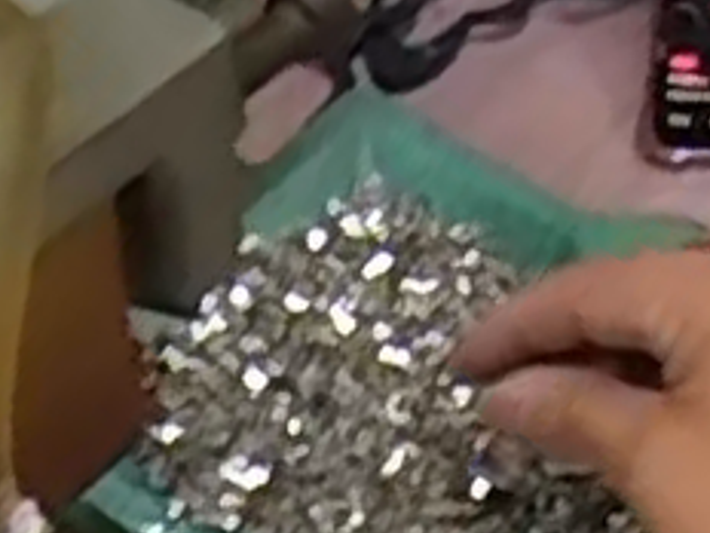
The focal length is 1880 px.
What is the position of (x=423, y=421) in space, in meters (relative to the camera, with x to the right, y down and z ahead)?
(0.018, 0.039, 0.484)

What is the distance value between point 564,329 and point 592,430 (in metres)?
0.02

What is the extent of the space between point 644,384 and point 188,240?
7.13 inches

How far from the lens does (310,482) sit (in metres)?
0.47

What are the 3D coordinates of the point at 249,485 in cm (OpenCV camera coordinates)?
(-2.5, 5.2, 46.4)

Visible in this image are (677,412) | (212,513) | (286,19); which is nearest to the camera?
(286,19)

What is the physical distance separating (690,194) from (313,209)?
0.16 m

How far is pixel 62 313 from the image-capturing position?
0.25 metres

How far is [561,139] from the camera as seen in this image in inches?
25.70

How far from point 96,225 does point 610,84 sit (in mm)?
439

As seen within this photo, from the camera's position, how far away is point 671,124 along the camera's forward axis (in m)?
0.62

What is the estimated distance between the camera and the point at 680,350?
39.6cm

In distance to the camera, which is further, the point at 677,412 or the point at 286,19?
the point at 677,412

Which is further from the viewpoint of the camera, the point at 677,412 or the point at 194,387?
the point at 194,387

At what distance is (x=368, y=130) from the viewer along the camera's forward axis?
53.6 cm

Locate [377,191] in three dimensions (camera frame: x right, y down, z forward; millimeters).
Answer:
(7, -21, 527)

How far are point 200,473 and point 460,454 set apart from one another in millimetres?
64

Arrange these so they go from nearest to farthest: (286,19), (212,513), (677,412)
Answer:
(286,19)
(677,412)
(212,513)

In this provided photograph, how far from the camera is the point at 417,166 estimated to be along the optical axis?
1.745 ft

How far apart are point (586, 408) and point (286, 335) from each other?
0.347 feet

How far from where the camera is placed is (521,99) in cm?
65.8

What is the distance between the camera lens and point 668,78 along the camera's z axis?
0.62 m
